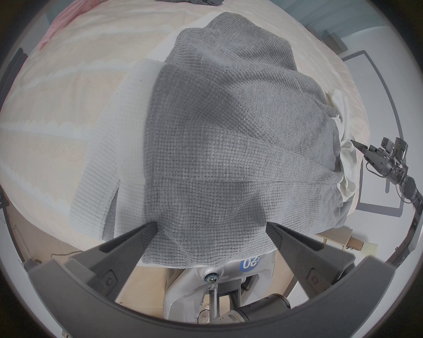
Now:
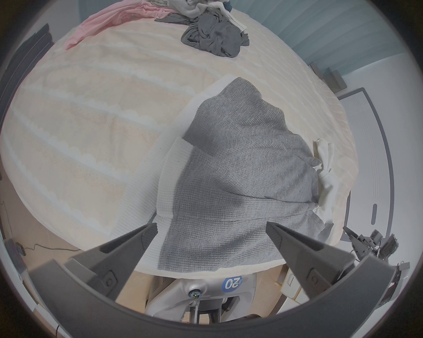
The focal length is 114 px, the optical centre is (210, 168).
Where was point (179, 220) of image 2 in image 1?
[156, 182]
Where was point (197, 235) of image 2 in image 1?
[191, 206]
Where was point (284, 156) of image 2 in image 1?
[301, 100]
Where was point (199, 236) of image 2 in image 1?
[194, 207]
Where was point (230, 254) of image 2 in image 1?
[246, 233]
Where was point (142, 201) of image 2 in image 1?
[104, 161]
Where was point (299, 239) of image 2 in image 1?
on the gripper
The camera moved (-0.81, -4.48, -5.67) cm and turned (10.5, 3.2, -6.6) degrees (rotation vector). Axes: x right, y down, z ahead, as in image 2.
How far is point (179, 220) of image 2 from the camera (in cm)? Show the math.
In image 1: (156, 182)
Lens distortion: small
Without the rotation = (156, 182) rotated by (-10.5, -3.2, 6.6) degrees = (143, 197)
Disparity in x = 143 − 179 = -36 px
Pixels from centre = 143 − 210 = -67 px
Depth = (focal length × move right − pixels from centre × move ahead) ÷ disparity = (114 × (-0.81) − (-67) × (-5.67)) ÷ (-36) = (-92.34 − 379.89) ÷ (-36) = -472.23 ÷ (-36) = 13.1 cm
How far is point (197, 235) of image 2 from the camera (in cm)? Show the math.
In image 1: (191, 206)
Lens distortion: too large to triangulate
Depth by eye ≈ 13.8 cm
